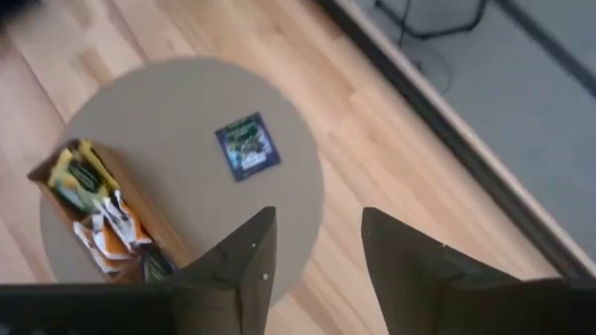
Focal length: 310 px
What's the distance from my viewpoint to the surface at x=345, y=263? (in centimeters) 38.0
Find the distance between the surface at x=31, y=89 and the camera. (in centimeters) 43.8
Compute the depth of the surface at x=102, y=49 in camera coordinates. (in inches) 17.5
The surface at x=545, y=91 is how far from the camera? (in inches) 49.9
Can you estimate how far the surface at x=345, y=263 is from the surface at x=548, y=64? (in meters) 1.452
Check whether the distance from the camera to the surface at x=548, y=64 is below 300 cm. yes
